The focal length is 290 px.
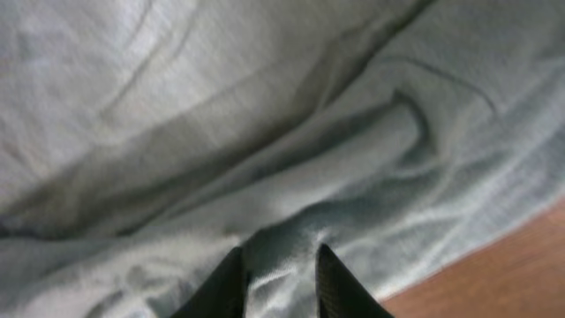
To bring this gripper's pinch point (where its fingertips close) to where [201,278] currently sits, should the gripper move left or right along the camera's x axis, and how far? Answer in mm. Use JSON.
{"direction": "left", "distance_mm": 29}

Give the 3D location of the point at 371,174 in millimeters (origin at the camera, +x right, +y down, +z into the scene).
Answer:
(26, 4, 85)

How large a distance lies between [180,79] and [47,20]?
42 millimetres

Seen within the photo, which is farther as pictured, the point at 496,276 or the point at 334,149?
the point at 496,276

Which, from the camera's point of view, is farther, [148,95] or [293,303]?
[293,303]

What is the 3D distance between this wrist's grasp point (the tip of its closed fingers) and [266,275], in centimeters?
1.0

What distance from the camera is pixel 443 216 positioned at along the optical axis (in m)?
0.093

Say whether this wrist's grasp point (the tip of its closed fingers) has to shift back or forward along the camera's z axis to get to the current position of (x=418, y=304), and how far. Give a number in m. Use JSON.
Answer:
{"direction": "forward", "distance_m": 0.023}

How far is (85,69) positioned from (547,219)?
164 millimetres

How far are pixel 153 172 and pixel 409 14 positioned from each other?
0.313ft

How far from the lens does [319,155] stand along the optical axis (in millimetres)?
85

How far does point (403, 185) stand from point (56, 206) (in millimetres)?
127

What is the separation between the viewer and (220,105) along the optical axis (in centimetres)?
9.1

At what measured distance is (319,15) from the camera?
80mm

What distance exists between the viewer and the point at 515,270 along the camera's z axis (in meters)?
0.109

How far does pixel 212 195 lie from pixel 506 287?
0.120 m

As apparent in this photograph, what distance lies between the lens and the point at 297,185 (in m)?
0.085

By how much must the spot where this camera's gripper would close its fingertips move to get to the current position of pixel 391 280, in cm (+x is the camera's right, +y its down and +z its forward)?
(4.0, 1.0, 0.8)

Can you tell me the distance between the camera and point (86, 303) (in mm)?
102

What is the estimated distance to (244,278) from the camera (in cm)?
9.5

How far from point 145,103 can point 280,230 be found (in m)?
0.061

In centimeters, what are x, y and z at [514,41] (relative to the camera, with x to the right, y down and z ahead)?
(5.9, -3.0, 7.3)

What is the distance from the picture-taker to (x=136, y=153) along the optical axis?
100 millimetres

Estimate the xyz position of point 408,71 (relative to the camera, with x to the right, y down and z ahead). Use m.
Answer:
(0.033, -0.024, 0.076)
